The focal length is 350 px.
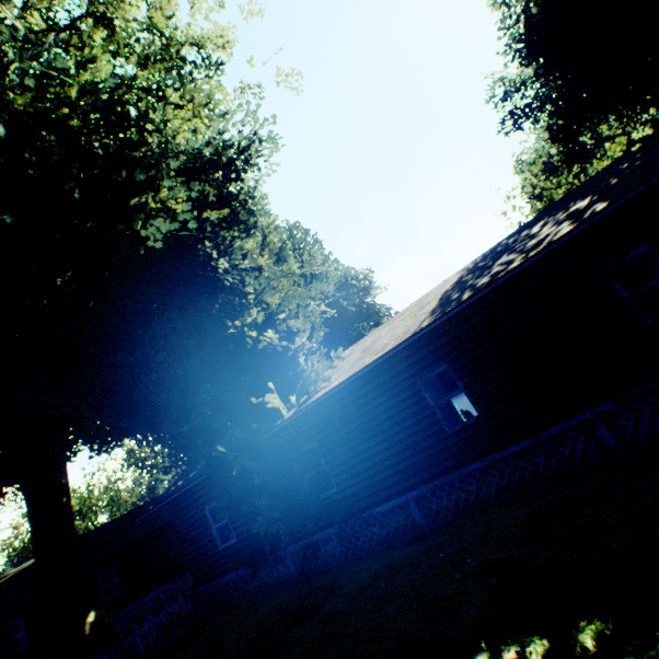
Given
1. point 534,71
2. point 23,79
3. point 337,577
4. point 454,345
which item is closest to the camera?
point 23,79

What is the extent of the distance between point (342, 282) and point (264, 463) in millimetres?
17528

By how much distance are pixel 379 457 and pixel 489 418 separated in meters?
3.31

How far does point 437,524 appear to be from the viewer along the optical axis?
954cm

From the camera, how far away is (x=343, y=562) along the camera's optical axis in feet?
35.8

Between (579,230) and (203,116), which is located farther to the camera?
(203,116)

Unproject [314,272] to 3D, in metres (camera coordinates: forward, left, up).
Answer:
(27.15, 1.15, 4.49)

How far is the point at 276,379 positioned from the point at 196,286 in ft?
14.2

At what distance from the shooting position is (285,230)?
72.2ft

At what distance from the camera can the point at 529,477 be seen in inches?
370

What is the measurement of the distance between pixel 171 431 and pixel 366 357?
24.4ft

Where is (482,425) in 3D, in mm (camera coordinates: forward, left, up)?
(8992, -3891, -2433)

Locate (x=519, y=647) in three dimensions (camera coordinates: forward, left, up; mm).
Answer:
(4195, -2229, -3730)

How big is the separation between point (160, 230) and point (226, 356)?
4597 mm

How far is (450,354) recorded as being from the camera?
9432 mm

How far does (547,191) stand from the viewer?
42048 millimetres

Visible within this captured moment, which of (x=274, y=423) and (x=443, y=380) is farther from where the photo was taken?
(x=443, y=380)

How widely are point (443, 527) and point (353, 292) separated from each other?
19.8 meters

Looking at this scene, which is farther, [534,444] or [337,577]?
[337,577]

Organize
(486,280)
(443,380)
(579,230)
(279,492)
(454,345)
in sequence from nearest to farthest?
1. (579,230)
2. (486,280)
3. (454,345)
4. (279,492)
5. (443,380)

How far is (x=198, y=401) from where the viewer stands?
44.8 ft

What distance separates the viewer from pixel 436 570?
724 cm

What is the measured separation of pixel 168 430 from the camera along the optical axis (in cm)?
1180
